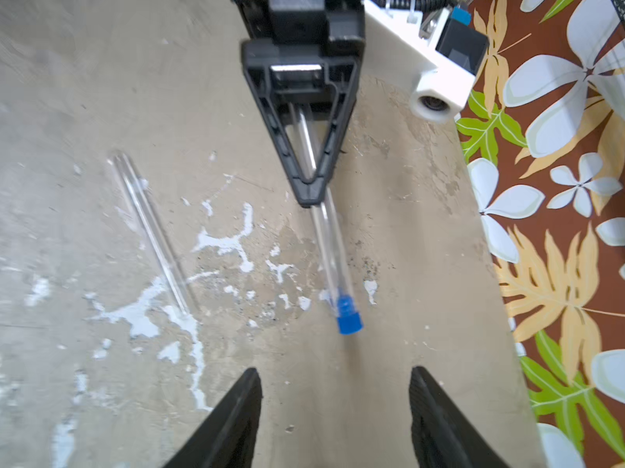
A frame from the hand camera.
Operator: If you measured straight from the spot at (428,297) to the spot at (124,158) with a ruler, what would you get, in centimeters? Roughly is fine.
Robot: roughly 40 centimeters
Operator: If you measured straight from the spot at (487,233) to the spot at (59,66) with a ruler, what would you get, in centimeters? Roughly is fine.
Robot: roughly 69 centimeters
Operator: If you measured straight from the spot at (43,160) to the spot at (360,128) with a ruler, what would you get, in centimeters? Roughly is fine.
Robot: roughly 36 centimeters
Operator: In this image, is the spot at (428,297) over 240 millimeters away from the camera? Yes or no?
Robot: Yes
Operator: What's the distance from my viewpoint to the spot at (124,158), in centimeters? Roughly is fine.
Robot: Around 26 centimeters.
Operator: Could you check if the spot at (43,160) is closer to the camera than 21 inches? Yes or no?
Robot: Yes
